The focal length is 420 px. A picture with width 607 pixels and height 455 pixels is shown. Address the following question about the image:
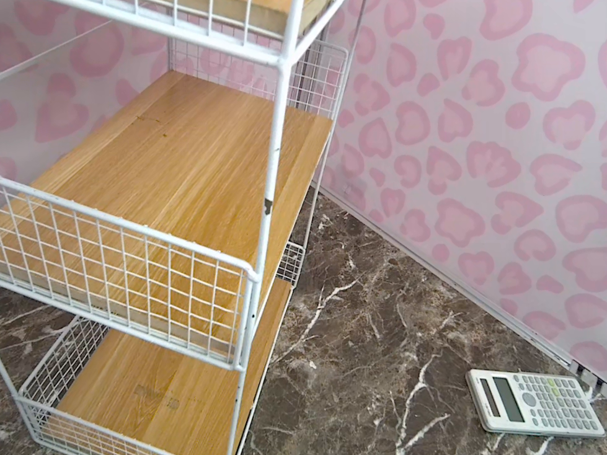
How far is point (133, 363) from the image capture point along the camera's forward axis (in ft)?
1.538

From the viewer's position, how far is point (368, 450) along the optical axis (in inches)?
18.43

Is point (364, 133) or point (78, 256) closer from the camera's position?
point (78, 256)

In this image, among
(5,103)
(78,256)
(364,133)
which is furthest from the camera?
(364,133)

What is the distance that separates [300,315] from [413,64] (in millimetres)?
438

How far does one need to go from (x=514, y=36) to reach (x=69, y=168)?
0.600m

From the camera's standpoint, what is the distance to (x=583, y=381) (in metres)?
0.614

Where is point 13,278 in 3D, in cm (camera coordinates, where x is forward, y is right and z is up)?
(24.9, -17.8, -2.9)

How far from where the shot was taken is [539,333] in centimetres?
73.5

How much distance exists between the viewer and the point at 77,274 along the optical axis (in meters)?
0.255

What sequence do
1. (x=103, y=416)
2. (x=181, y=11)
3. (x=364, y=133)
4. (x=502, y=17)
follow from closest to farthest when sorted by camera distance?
(x=181, y=11) → (x=103, y=416) → (x=502, y=17) → (x=364, y=133)

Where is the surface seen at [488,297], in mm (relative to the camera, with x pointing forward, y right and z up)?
(773, 340, -123)

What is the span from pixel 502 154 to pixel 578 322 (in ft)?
0.950

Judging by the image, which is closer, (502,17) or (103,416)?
(103,416)

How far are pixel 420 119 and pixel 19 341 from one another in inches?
26.34

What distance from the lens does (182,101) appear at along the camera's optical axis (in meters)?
0.425

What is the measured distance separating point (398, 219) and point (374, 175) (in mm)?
95

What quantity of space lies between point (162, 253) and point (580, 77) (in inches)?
23.40

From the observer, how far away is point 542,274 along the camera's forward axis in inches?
27.52

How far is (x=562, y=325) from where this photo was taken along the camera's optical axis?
2.319ft

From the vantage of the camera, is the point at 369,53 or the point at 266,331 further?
the point at 369,53

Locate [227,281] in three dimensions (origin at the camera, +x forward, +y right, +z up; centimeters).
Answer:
(27.6, -5.1, -3.4)

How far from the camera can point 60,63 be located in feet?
1.609
